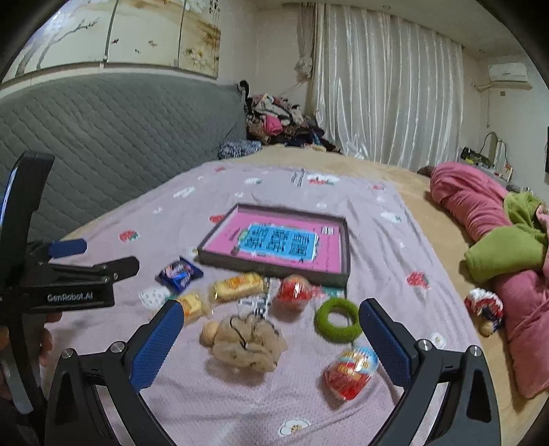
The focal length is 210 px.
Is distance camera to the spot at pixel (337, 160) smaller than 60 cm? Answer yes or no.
No.

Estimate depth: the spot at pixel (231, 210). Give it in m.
0.564 m.

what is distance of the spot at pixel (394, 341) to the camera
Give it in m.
0.069 m.

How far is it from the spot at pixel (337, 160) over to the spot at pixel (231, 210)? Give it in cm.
107.5 cm.

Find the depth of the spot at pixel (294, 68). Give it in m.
2.069 m.

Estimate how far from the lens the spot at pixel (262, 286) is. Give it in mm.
351 mm.

